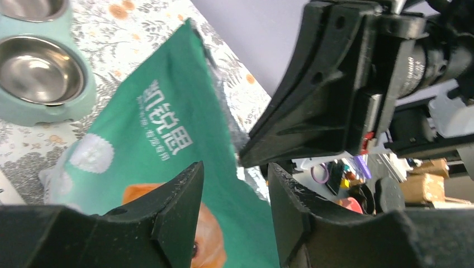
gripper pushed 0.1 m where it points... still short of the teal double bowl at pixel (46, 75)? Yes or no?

Yes

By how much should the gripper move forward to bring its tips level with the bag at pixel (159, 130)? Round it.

0.05 m ahead.

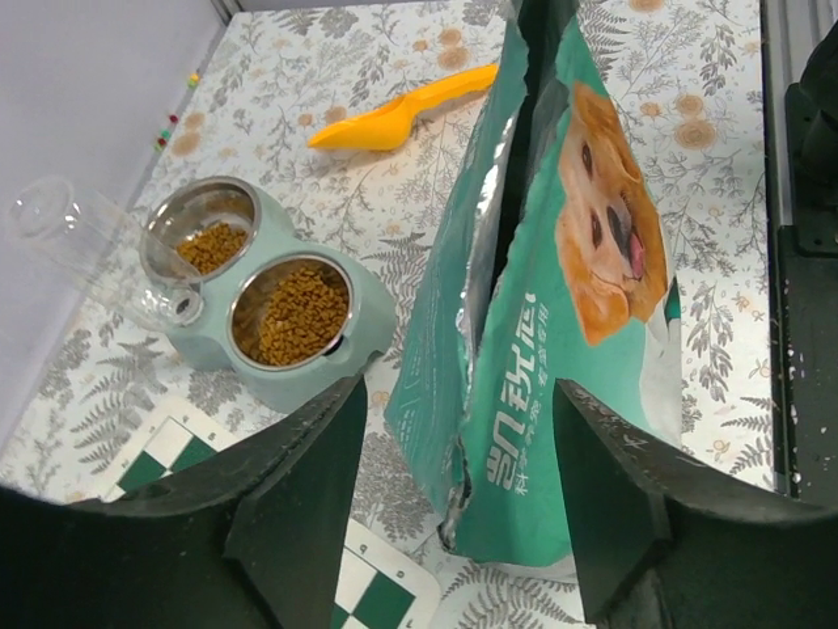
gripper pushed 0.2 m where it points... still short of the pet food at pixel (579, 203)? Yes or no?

No

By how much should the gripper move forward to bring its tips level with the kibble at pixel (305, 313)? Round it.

0.26 m ahead.

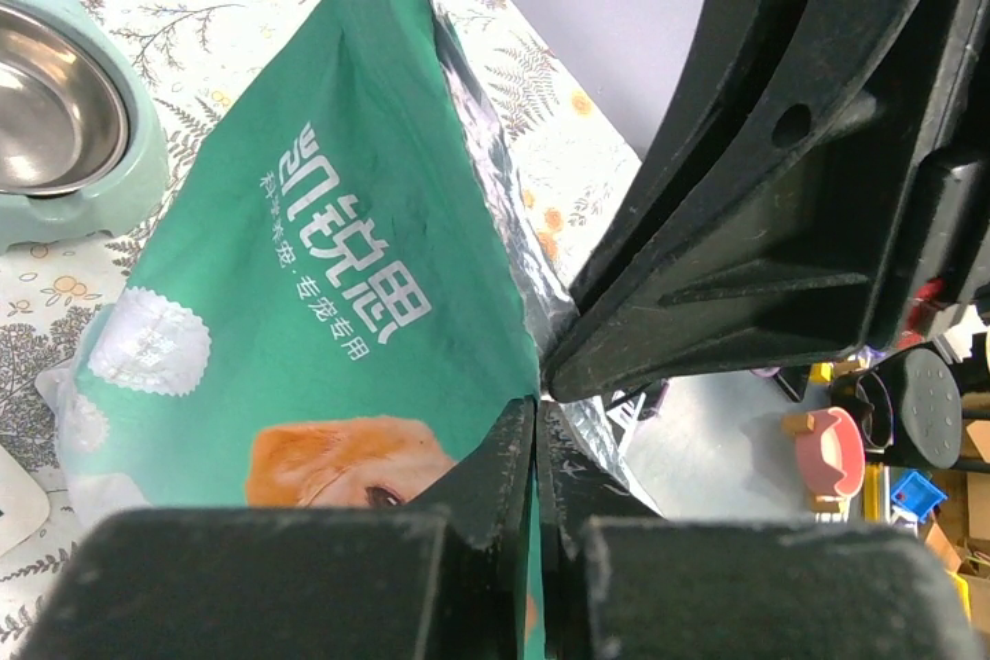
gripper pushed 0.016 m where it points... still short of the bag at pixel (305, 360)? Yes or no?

Yes

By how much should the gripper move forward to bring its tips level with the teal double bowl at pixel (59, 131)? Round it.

0.26 m ahead.

